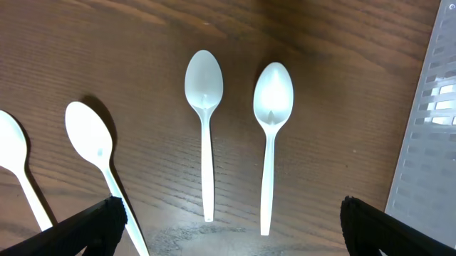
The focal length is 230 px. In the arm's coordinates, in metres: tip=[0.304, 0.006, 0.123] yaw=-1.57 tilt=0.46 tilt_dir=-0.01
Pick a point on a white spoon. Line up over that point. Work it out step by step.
White spoon: pixel (203, 75)
Where the gripper would land: (227, 162)
Error right in the picture ≈ -0.023 m
Error up in the picture ≈ 0.085 m
Picture right, in the arm's axes = (cos(yaw), sin(yaw)) = (cos(-1.57), sin(-1.57)) = (0.001, -1.000)
Picture up, in the arm's axes = (-sin(yaw), cos(yaw)) = (1.000, 0.001)
Move = error right · picture right + error up · picture up = -0.023 · (0.001, -1.000) + 0.085 · (1.000, 0.001) = (0.085, 0.023) m
Goal = tip + move = (0.304, 0.006) + (0.085, 0.023) = (0.389, 0.029) m
Distance to move = √(0.085² + 0.023²) = 0.088 m
Lined up already (within 0.02 m)? 0.088 ≥ 0.02, so no
